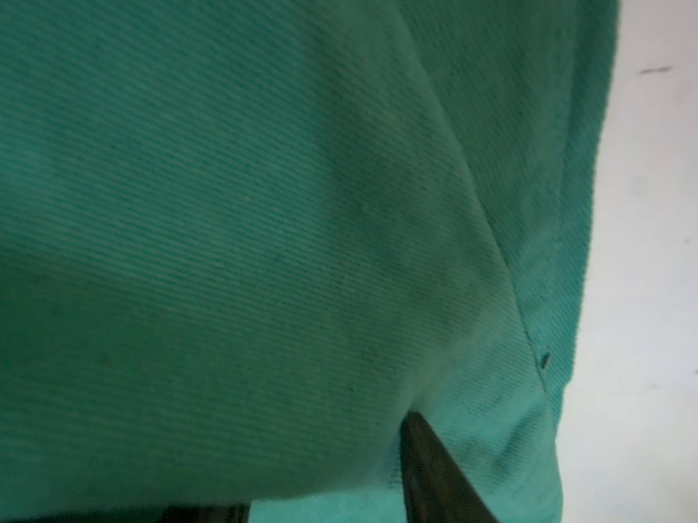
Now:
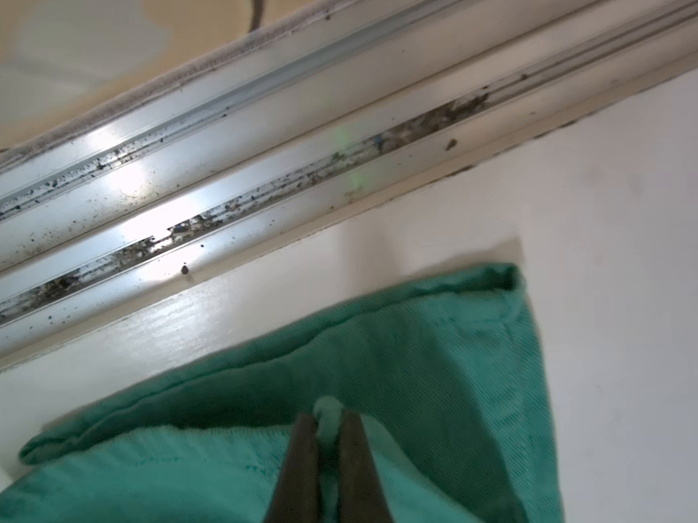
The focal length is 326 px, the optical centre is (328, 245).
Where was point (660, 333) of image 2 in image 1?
out of view
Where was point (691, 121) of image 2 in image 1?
out of view
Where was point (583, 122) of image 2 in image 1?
out of view
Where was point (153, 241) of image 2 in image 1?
out of view
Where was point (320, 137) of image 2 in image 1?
out of view
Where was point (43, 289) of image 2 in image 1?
out of view
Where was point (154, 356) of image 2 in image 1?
out of view
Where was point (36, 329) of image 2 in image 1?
out of view
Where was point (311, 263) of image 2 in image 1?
out of view
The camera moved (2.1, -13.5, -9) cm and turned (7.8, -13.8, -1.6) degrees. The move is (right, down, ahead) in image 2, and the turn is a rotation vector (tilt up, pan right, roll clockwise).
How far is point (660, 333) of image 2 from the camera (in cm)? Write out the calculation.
In image 1: out of view, so can't triangulate
Depth by eye ~ 14.4 cm
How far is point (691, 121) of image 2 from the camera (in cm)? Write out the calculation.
In image 1: out of view, so can't triangulate
Depth by eye ~ 12.1 cm
